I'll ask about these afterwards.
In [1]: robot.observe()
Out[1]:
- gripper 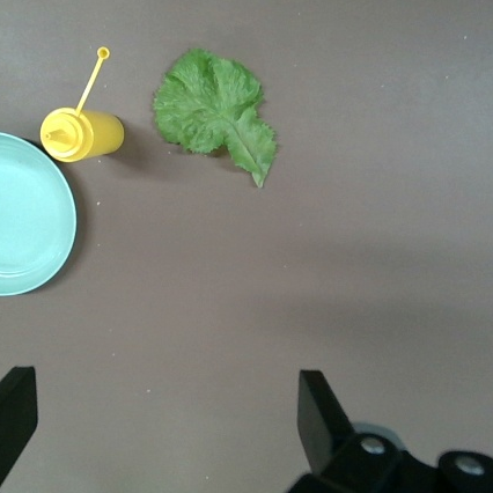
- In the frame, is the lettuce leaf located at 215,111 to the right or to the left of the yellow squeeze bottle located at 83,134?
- right
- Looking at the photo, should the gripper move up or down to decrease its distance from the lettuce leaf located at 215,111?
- up
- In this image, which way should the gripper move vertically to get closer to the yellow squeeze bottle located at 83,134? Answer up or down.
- up
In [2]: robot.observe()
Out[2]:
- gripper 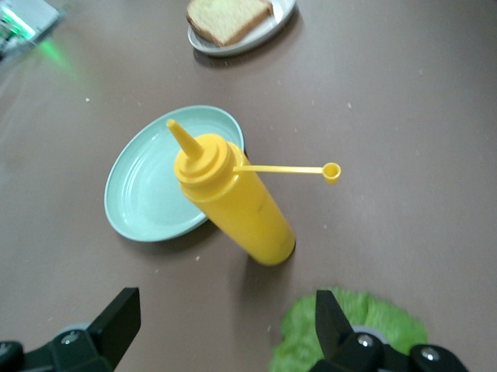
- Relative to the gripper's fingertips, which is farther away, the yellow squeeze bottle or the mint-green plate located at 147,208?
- the mint-green plate
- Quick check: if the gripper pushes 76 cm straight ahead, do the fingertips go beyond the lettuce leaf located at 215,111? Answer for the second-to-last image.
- yep
